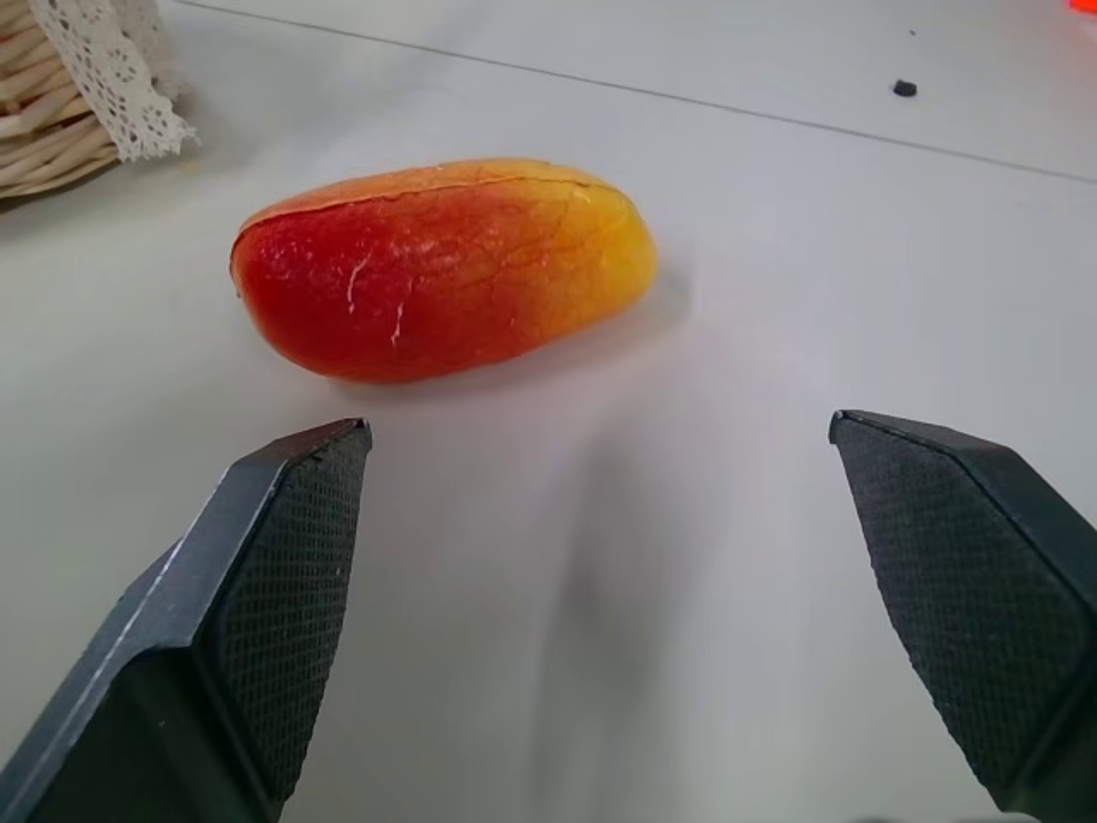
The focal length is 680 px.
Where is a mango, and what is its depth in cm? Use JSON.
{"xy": [439, 270], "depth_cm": 15.6}
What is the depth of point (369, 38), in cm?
28.7
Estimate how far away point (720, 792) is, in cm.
12.1
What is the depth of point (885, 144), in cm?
26.8
